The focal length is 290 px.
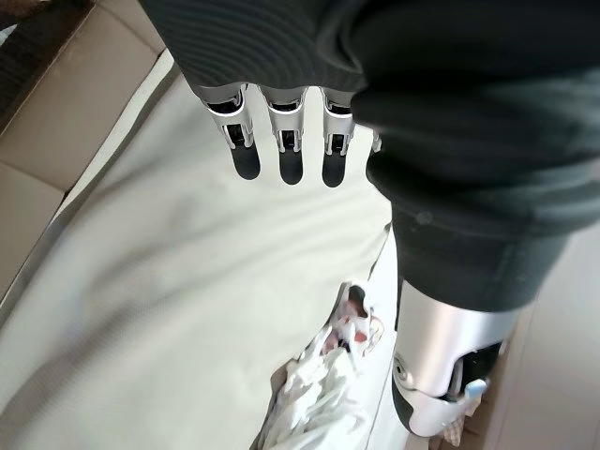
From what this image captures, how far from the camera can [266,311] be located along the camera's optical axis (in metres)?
0.39

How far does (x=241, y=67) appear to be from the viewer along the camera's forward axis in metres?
0.08

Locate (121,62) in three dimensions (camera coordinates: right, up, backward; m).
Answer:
(-0.234, 0.223, -0.368)

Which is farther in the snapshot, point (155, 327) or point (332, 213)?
point (332, 213)

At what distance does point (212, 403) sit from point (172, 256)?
18.7 cm

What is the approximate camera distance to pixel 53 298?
31.6 cm

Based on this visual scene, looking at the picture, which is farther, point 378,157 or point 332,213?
point 332,213

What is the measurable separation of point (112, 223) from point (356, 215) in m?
0.35

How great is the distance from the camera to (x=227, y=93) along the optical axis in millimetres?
118

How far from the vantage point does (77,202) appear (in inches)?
13.79

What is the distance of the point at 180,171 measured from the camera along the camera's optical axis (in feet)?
1.09

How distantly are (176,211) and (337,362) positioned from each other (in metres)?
0.33

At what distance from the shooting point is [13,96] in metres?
0.45

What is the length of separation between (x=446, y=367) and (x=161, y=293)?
0.31m

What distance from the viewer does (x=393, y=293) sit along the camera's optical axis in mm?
737

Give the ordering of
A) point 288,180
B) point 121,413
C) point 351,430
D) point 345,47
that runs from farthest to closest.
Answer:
point 351,430 > point 121,413 > point 288,180 > point 345,47

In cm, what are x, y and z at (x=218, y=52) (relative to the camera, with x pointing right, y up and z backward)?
(-2.4, 4.9, -7.8)
